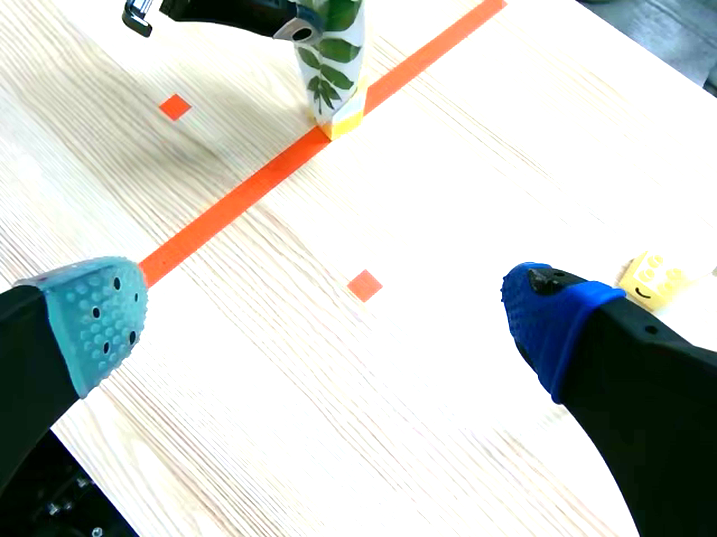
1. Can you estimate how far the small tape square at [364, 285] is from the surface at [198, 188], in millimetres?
Somewhere around 149 mm.
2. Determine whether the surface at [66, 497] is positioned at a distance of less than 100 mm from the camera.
no
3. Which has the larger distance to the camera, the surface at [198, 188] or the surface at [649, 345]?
I'd go with the surface at [198, 188].
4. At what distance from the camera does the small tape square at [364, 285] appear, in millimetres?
It's roughly 329 mm from the lens.
